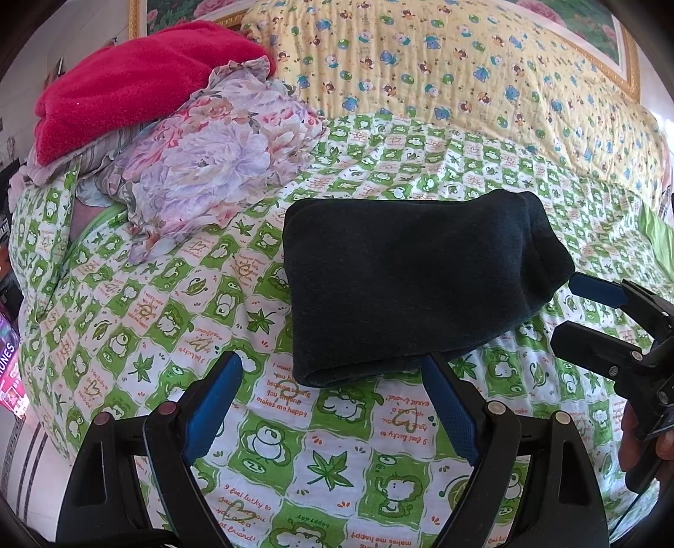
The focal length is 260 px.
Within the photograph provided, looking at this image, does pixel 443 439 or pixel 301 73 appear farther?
pixel 301 73

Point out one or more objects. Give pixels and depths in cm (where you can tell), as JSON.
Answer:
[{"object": "dark pants", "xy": [413, 282], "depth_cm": 16.4}, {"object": "green-and-white patterned bedsheet", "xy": [320, 459], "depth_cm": 12.6}, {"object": "red blanket", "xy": [139, 87]}, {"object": "yellow bear-print quilt", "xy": [464, 80], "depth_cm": 36.3}, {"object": "floral cloth", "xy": [209, 160], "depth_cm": 31.0}]

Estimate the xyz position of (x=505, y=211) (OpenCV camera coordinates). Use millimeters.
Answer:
(149, -61, 180)

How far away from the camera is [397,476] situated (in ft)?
0.38

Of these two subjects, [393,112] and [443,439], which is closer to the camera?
[443,439]

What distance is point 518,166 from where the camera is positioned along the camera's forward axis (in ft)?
1.23

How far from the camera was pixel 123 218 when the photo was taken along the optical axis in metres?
0.29

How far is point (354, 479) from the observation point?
0.12 meters

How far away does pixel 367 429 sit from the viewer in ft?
0.46

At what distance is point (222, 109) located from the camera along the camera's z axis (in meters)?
0.34

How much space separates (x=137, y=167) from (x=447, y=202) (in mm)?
409

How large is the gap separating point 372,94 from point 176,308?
539 mm

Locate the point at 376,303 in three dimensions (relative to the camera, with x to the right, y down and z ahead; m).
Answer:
(0.027, 0.012, 0.150)

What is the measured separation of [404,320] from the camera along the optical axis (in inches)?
5.74

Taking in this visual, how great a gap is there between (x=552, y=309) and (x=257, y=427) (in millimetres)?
294

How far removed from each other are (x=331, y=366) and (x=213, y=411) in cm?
6.7

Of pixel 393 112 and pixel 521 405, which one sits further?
pixel 393 112

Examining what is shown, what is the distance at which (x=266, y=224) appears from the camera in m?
0.29
